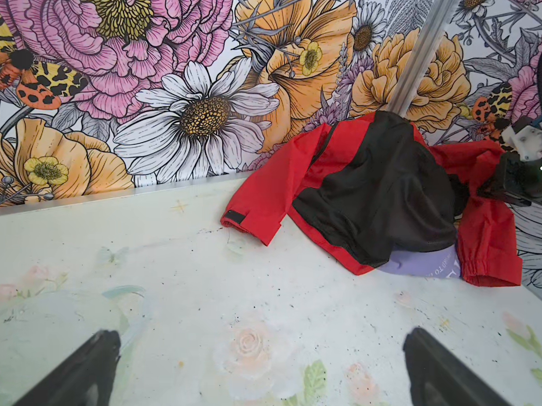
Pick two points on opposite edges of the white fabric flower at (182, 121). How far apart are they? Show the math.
Actual size: about 32.0 cm
Opposite edges: (117, 129), (274, 110)
Size in the image = sqrt((274 - 117)^2 + (129 - 110)^2) = 158 px
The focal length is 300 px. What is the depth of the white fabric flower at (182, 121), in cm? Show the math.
Distance = focal length * actual size / size in the image = 300 * 32.0 / 158 = 60.8 cm
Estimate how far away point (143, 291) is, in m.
0.421
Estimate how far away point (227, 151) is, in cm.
67.0
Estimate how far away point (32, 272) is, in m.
0.409
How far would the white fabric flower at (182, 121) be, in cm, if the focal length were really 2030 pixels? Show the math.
Distance = focal length * actual size / size in the image = 2030 * 32.0 / 158 = 411.1 cm
